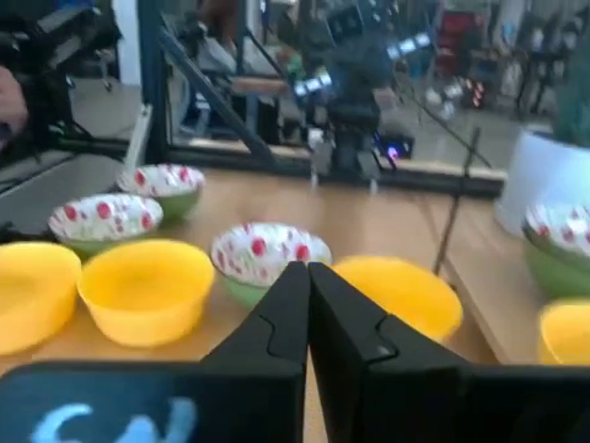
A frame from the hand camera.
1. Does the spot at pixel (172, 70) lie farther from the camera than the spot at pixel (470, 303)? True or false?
true
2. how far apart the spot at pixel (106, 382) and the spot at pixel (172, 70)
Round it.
0.76 m
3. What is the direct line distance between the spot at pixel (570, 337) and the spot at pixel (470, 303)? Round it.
0.09 m
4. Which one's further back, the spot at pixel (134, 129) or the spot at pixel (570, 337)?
the spot at pixel (134, 129)
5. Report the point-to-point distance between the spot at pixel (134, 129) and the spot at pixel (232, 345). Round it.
0.72 m
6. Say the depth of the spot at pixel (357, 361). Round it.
0.07 m
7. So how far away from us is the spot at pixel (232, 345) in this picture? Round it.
0.06 m
